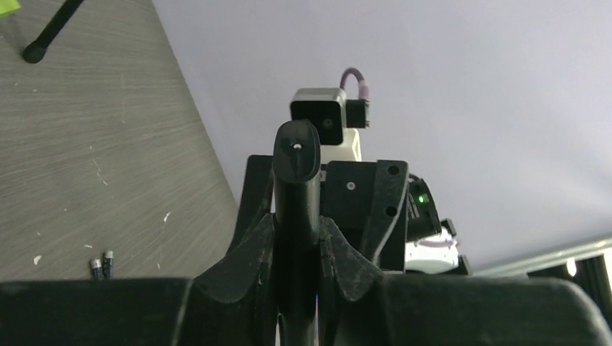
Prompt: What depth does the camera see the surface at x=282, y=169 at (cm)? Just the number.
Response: 10.2

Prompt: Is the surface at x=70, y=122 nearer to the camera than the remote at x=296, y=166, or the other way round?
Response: remote at x=296, y=166

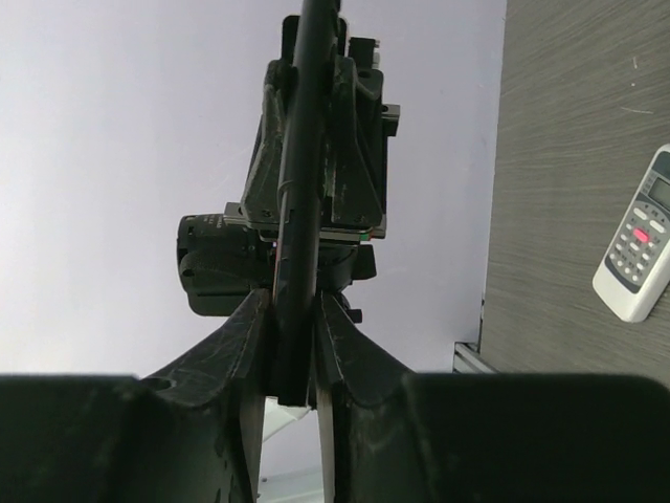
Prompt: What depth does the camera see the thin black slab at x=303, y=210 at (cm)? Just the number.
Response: 13.3

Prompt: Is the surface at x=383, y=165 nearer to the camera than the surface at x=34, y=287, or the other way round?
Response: surface at x=383, y=165

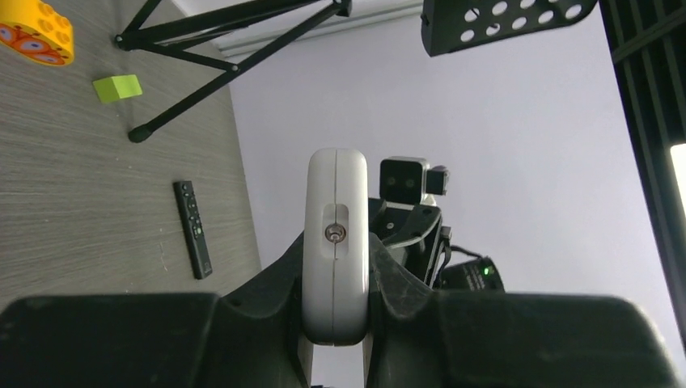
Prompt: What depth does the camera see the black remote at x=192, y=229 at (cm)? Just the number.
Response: 52.4

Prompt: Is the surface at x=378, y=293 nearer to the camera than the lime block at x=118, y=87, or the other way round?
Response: surface at x=378, y=293

